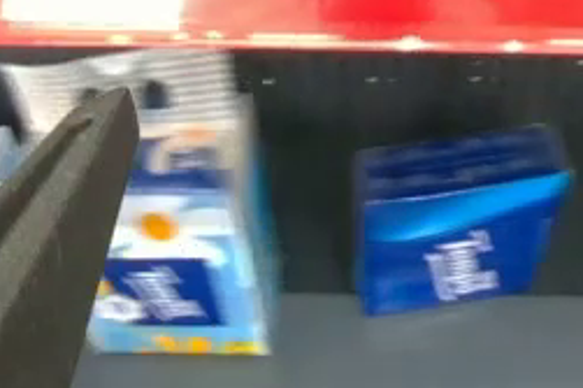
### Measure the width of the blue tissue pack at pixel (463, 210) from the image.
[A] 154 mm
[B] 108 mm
[A] 154 mm

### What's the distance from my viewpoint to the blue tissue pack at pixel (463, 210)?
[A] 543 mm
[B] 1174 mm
[A] 543 mm

